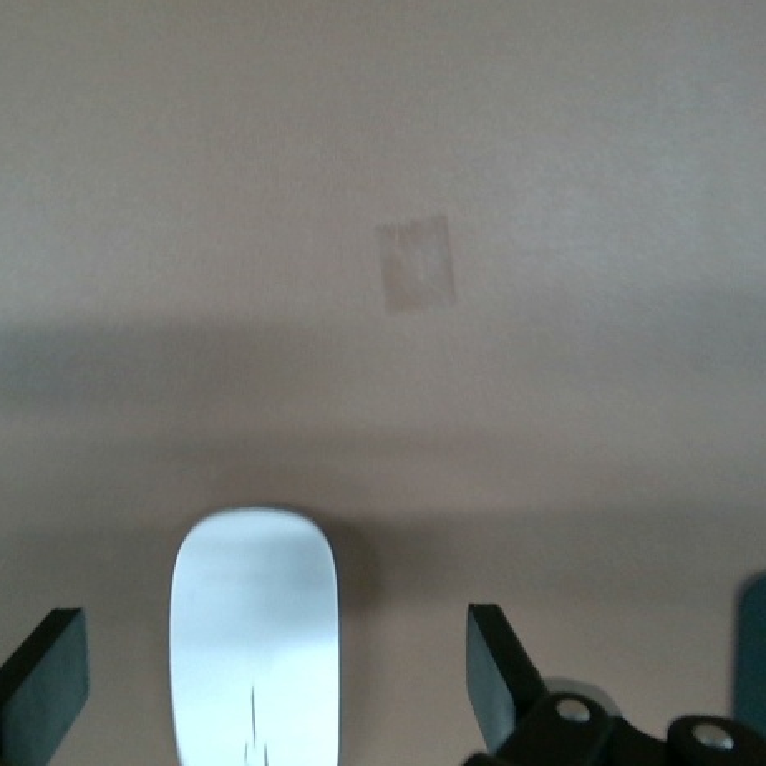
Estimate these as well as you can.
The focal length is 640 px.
Aligning the claw with the mouse at pixel [254, 630] in the gripper's frame takes 1 centimetre left and 3 centimetres down.
For the fingertips to be even with the mouse at pixel [254, 630], the arm must advance 6 centimetres.
